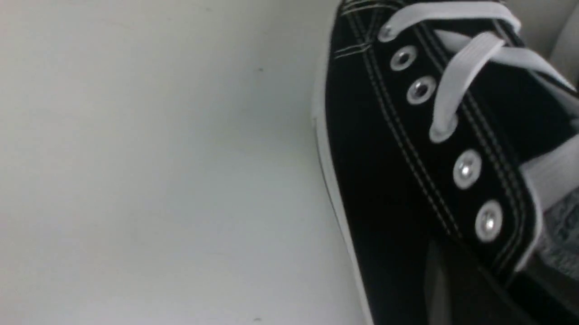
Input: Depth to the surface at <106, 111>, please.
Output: 226 millimeters
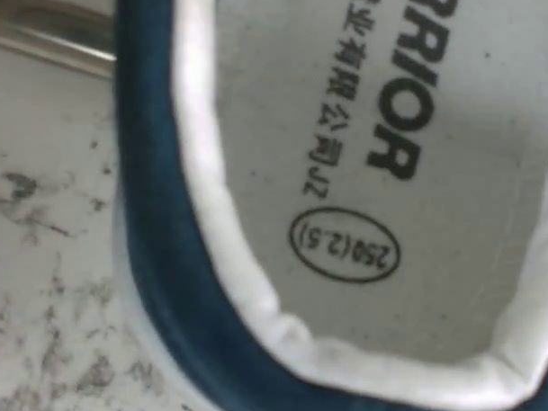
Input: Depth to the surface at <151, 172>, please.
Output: 74 millimeters
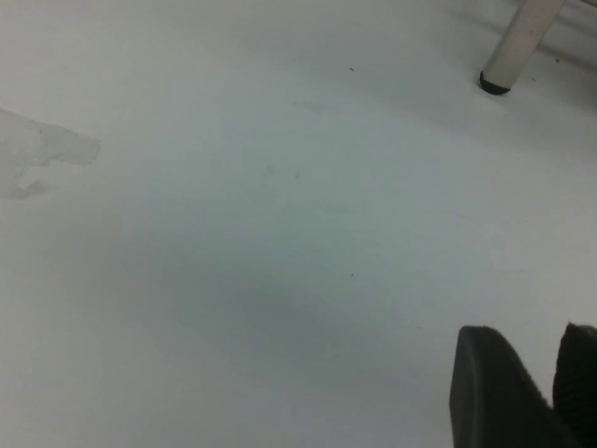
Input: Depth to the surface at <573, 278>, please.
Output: 256 millimeters
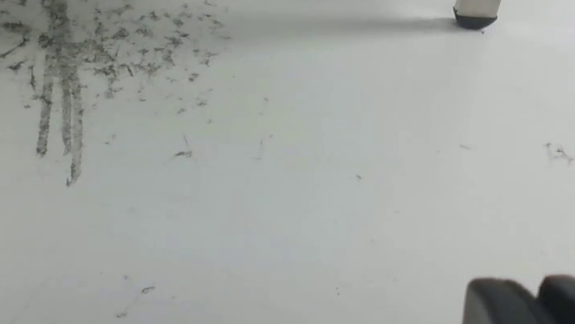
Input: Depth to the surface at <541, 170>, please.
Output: 322 millimeters
